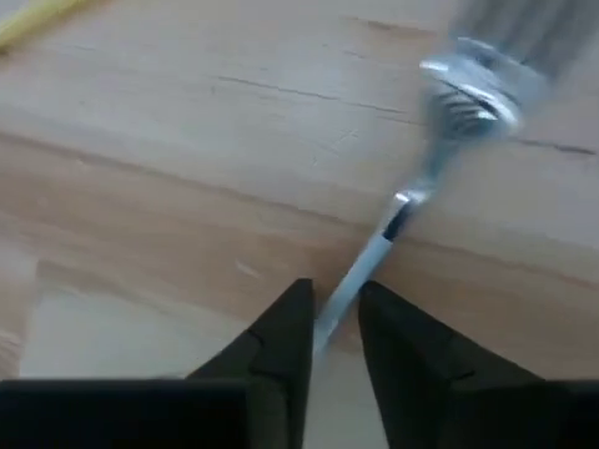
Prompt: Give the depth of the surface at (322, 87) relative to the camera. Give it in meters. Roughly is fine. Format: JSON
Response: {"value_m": 0.11}

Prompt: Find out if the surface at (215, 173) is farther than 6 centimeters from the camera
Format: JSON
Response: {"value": true}

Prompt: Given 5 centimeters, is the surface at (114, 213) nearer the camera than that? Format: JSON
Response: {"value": false}

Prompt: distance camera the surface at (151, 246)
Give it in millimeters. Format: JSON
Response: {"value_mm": 117}

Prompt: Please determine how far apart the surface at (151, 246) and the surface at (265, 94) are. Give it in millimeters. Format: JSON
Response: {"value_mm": 54}

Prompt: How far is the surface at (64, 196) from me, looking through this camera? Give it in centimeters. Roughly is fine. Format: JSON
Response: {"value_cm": 12}

